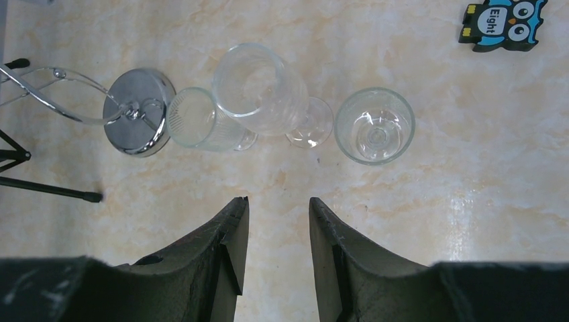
owl tile pixel	(503, 23)
additional distance the point at (40, 33) beyond the point at (433, 147)	26 cm
